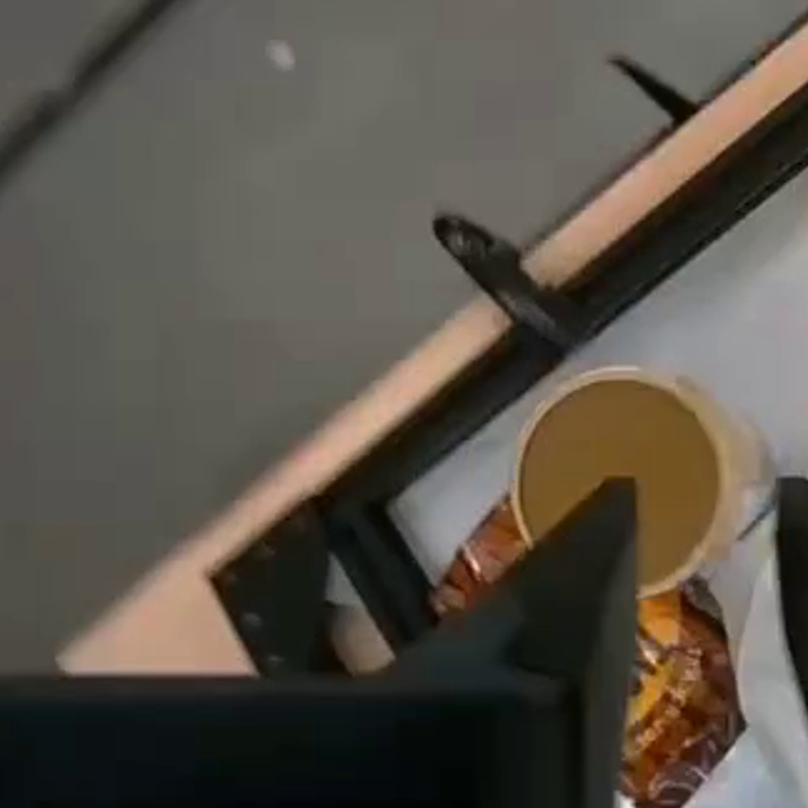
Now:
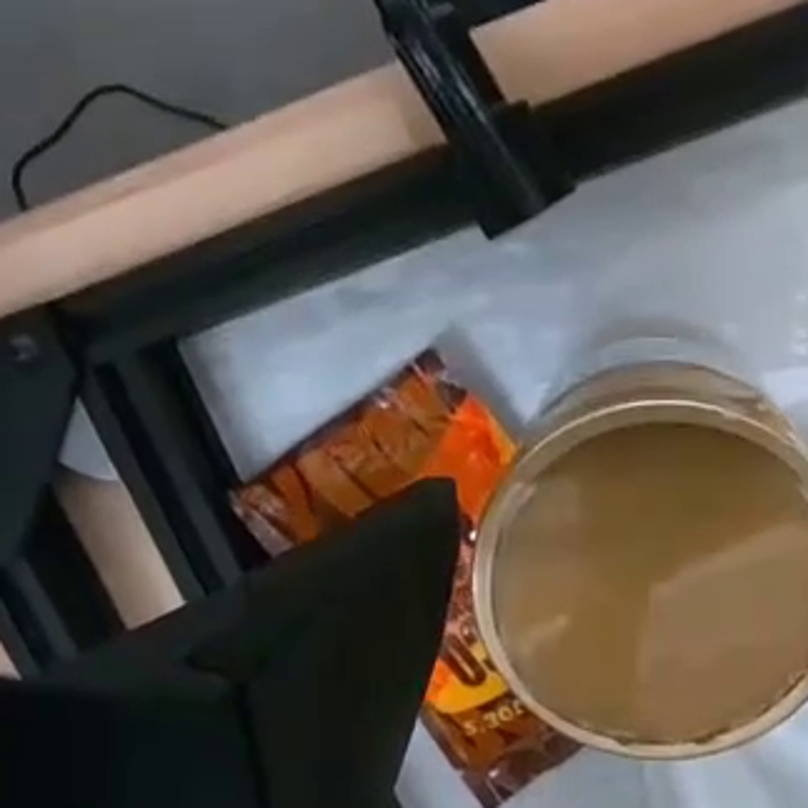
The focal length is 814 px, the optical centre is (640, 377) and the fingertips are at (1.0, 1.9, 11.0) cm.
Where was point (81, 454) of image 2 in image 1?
[336, 590]
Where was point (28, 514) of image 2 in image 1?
[311, 639]
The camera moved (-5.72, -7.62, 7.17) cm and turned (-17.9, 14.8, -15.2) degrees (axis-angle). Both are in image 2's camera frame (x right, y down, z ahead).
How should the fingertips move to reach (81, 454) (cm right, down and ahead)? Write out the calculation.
Match in image 1: (336, 590)
Lens distortion: small
Corrected for the turn = (336, 590) rotated by (17.9, -14.8, 15.2) degrees = (55, 216)
Shift in y = 216 - 454 = -238 px
Pixels from centre = 216 - 377 = -161 px
Depth = (focal length * move down - pixels from centre * move ahead) / shift = (814 * (-7.62) - (-161) * 7.17) / (-238) = (-6202.68 - (-1154.37)) / (-238) = -5048.31 / (-238) = 21.2 cm
Right of the camera ≈ -14.8 cm
Down from the camera ≈ 2.0 cm
From the fingertips = (right, down, depth) - fingertips = (-14.8, 2.0, 21.2) - (1.0, 1.9, 11.0) = (-15.8, 0.1, 10.2) cm
Would the fingertips close on that exact spot? no
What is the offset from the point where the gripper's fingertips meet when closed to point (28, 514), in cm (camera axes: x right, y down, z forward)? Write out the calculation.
Match in image 1: (311, 639)
Lens distortion: small
Corrected for the turn = (311, 639) rotated by (17.9, -14.8, 15.2) degrees = (17, 262)
Shift in y = 262 - 514 = -252 px
Pixels from centre = 262 - 377 = -115 px
Depth = (focal length * move down - pixels from centre * move ahead) / shift = (814 * (-7.62) - (-115) * 7.17) / (-252) = (-6202.68 - (-824.55)) / (-252) = -5378.13 / (-252) = 21.3 cm
Right of the camera ≈ -16.3 cm
Down from the camera ≈ 3.6 cm
From the fingertips = (right, down, depth) - fingertips = (-16.3, 3.6, 21.3) - (1.0, 1.9, 11.0) = (-17.3, 1.7, 10.3) cm
Would the fingertips close on that exact spot? no
